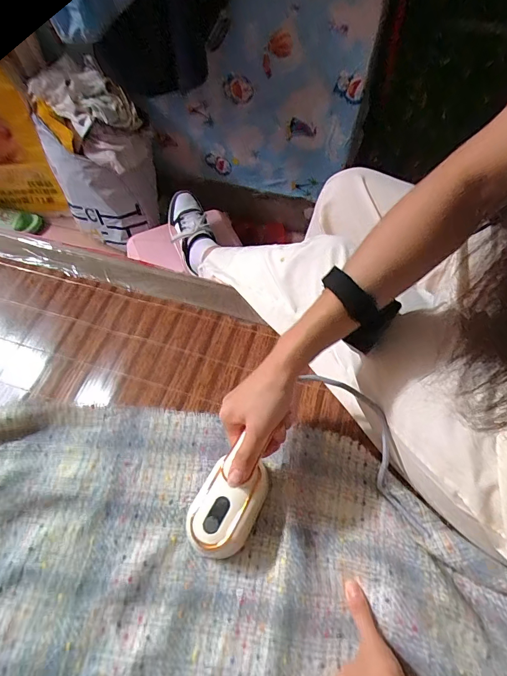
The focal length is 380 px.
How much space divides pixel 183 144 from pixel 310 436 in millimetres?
920

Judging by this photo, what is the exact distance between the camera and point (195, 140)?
106.1 centimetres

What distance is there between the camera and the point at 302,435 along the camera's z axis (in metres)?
0.495

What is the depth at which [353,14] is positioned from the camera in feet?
2.252

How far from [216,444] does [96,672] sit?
0.250 m

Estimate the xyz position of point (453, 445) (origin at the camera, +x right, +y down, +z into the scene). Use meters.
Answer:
(0.192, 0.103, 0.366)

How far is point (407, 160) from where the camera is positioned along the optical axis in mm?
980

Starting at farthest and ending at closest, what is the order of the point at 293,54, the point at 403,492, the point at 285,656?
the point at 293,54, the point at 403,492, the point at 285,656

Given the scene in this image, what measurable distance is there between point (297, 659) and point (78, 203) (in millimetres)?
1133

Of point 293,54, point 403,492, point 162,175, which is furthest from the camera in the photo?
point 162,175

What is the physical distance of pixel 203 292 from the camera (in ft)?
2.004

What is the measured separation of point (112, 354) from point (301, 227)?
0.790 metres

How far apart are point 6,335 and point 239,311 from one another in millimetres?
356

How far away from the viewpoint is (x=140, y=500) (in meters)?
0.458

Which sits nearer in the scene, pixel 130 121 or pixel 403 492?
pixel 403 492

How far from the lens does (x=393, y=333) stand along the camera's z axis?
43.0 centimetres

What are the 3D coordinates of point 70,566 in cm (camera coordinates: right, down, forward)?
(-20.2, 25.3, 42.1)

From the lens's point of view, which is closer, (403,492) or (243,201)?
(403,492)

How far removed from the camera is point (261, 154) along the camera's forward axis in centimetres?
101.0

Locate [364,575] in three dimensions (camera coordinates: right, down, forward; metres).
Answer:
(0.120, 0.255, 0.410)

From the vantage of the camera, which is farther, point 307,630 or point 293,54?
point 293,54

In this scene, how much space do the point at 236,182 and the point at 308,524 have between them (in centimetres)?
96.2

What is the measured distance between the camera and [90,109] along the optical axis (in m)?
0.939
